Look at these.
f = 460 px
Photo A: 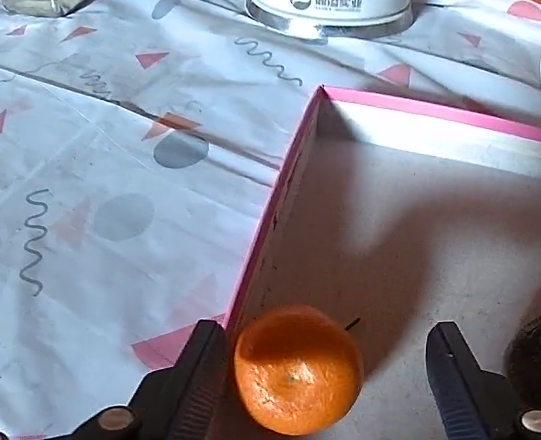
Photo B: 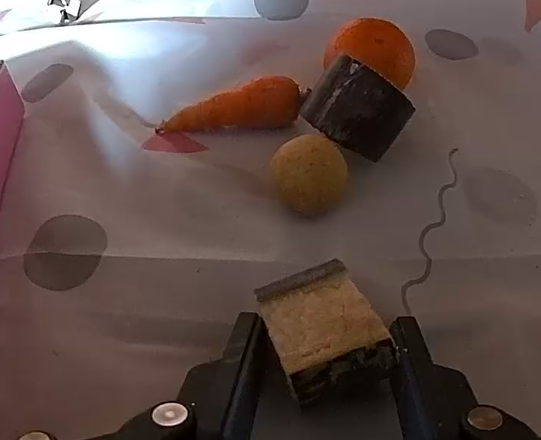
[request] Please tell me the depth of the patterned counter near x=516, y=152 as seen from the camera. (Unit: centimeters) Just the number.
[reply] 17.1
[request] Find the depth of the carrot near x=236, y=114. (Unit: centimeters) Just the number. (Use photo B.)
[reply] 17.7
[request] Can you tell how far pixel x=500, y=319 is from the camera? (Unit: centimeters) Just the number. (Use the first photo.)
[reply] 17.1
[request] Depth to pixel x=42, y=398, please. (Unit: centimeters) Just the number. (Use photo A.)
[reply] 14.8
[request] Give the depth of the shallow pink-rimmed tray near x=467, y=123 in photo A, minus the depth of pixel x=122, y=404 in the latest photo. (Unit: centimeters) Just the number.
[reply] 12.0
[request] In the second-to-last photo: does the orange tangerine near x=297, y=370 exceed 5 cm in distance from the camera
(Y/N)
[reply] Y
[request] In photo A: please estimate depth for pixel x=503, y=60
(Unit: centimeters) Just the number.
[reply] 33.5
